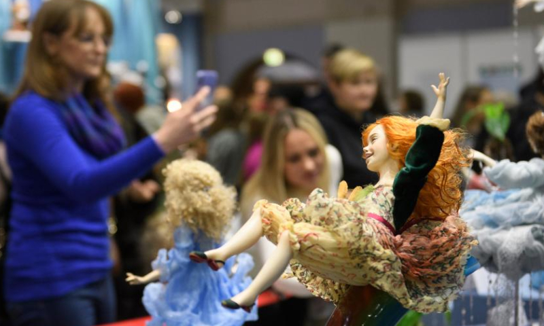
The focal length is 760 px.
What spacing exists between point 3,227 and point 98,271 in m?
0.97

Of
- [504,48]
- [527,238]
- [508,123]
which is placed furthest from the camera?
[504,48]

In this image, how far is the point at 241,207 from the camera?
91.0 inches

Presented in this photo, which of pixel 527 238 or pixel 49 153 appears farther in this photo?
pixel 49 153

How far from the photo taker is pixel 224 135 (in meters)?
3.79

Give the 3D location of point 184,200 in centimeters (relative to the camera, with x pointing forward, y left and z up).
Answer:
(137, 16, -7)

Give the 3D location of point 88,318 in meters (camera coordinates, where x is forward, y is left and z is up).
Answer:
(1.84, 0.44, -0.38)

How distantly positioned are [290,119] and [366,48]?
199 inches

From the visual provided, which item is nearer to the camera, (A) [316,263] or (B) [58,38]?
(A) [316,263]

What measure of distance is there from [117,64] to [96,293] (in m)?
3.32

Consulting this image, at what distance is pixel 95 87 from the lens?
207cm

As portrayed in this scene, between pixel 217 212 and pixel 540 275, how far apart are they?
626 millimetres

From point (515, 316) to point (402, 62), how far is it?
6.05 meters

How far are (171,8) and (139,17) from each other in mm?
3340

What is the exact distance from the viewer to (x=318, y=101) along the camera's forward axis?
3.25 metres

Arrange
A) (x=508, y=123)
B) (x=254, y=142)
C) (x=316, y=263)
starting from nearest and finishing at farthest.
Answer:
(x=316, y=263), (x=508, y=123), (x=254, y=142)

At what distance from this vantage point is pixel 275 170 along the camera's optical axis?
2387 millimetres

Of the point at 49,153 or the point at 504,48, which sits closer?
the point at 49,153

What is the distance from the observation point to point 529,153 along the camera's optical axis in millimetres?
1412

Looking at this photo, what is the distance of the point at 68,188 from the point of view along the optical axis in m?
1.74

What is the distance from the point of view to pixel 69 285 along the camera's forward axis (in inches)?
71.9

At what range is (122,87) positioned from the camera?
143 inches

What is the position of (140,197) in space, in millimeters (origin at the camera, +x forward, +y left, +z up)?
(2875, 498, -130)
